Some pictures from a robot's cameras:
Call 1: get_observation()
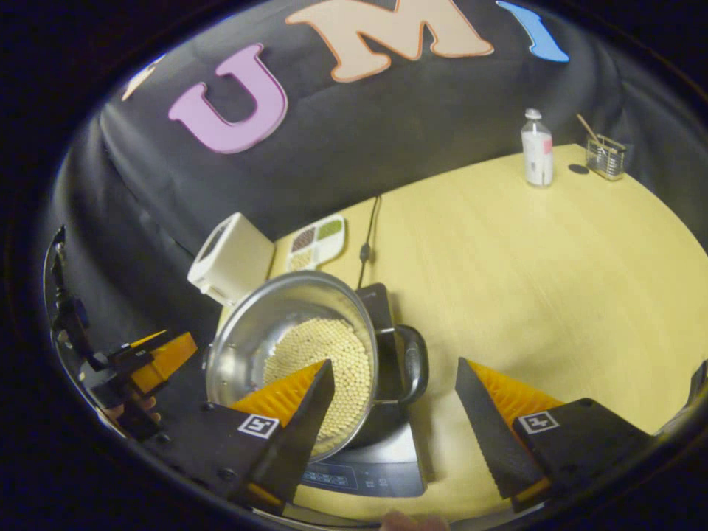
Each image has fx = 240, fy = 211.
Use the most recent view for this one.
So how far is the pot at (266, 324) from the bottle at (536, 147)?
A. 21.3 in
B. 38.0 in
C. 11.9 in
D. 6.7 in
A
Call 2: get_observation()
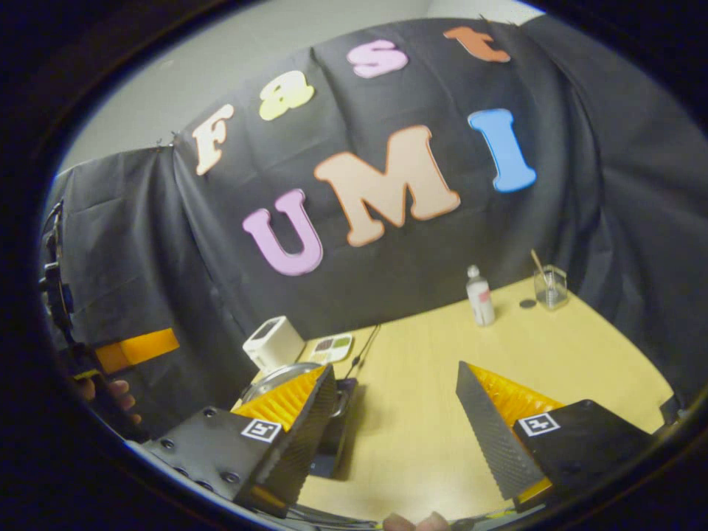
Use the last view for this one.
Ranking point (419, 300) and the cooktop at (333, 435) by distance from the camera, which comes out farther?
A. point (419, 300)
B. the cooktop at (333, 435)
A
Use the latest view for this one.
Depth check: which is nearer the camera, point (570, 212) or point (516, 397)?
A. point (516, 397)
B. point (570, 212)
A
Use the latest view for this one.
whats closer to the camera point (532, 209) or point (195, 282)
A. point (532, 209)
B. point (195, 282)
A
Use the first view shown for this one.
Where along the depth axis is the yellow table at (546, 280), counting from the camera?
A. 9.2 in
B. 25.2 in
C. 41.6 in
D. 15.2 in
A
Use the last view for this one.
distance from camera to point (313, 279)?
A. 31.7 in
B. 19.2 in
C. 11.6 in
A
